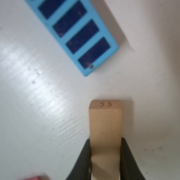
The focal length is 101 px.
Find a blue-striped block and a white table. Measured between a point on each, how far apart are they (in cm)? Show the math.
Blue-striped block: pixel (80, 36), depth ≈ 6.0 cm
White table: pixel (3, 93), depth ≈ 8.2 cm
Gap across the image ≈ 7.5 cm
Depth gap = 8.2 - 6.0 = 2.2 cm
Straight-line distance = √(gap across the image² + depth gap²) = √(7.5² + 2.2²) = 7.8 cm
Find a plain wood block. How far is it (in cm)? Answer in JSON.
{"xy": [104, 121], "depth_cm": 7.4}
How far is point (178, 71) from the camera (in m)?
0.09
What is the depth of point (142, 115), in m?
0.10
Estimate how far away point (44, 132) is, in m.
0.10
